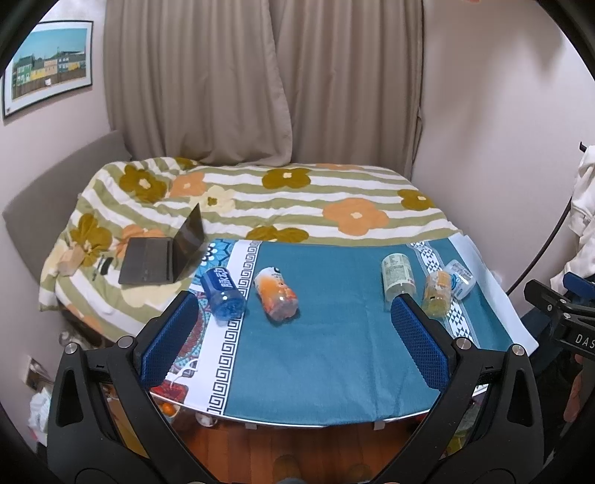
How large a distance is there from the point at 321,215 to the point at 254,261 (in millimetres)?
531

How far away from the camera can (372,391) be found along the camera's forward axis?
26.8 centimetres

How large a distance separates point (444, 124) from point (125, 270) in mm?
1702

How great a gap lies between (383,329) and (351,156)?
1.39m

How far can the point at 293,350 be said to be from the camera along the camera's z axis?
335mm

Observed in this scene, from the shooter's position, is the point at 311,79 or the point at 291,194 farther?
the point at 311,79

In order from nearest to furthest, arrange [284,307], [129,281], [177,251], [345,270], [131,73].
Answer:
[284,307], [345,270], [129,281], [177,251], [131,73]

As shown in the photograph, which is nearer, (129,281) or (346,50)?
(129,281)

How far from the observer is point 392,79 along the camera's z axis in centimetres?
119.3

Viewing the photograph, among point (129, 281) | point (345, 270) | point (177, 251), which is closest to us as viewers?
point (345, 270)

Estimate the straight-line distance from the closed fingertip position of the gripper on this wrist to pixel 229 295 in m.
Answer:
0.26

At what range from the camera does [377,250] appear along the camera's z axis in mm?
536

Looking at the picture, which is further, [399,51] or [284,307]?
[399,51]

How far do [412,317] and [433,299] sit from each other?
34.0 cm

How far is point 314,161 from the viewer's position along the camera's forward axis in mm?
1546

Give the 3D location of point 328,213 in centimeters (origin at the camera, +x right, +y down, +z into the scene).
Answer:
(14.3, -6.5, 98.6)

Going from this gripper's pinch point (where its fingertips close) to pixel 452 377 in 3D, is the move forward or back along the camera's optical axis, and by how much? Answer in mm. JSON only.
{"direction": "back", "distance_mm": 81}

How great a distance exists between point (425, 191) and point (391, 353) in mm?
1303

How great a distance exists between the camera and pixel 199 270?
47.2cm

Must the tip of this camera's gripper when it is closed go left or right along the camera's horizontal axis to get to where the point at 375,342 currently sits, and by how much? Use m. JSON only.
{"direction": "right", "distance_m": 0.138}

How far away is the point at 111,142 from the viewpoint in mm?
1098

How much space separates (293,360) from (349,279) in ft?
0.69

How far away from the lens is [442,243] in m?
0.55

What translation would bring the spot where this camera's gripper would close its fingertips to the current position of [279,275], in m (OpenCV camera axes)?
(-0.027, 0.051, 0.280)

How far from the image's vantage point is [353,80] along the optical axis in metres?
1.21

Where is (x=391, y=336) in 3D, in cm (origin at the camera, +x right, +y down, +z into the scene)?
(16.9, 19.0, 34.8)

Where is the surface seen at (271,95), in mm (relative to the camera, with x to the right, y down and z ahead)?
(-133, -753, 1138)
